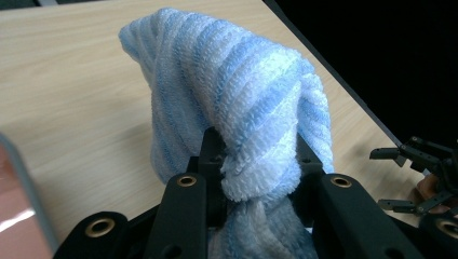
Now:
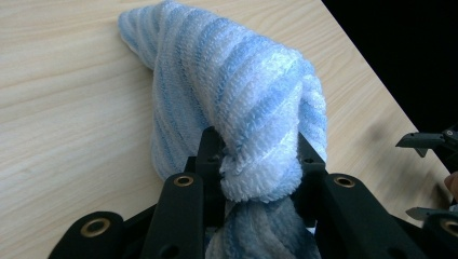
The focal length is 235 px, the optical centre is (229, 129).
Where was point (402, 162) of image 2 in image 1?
[382, 171]
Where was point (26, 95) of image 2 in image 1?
[134, 132]
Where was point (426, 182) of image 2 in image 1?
[404, 186]
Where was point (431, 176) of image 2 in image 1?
[410, 181]
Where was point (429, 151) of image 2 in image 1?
[407, 161]
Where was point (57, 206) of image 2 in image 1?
[155, 192]
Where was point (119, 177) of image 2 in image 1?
hidden
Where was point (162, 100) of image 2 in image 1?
moved
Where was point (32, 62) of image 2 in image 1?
[135, 113]
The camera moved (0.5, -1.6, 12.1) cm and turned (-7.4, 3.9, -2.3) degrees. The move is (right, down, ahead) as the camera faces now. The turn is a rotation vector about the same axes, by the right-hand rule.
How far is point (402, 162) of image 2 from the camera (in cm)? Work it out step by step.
Match in image 1: (382, 171)
Lens distortion: small
Without the rotation = (382, 171) rotated by (7.4, -3.9, 2.3) degrees = (357, 145)
Parallax in x = 357 − 402 = -45 px
Pixels from centre = 357 − 229 = 128 px
Depth = (focal length × move right − pixels from centre × move ahead) ÷ parallax = (235 × 0.5 − 128 × 12.1) ÷ (-45) = (117.5 − 1548.8) ÷ (-45) = -1431.3 ÷ (-45) = 31.8 cm
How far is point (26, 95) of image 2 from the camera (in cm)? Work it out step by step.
Match in image 1: (134, 132)
Lens distortion: small
Without the rotation = (134, 132) rotated by (7.4, -3.9, 2.3) degrees = (115, 97)
Parallax in x = 115 − 26 = 89 px
Pixels from centre = 115 − 229 = -114 px
Depth = (focal length × move right − pixels from centre × move ahead) ÷ parallax = (235 × 0.5 − (-114) × 12.1) ÷ 89 = (117.5 − (-1379.4)) ÷ 89 = 1496.9 ÷ 89 = 16.8 cm
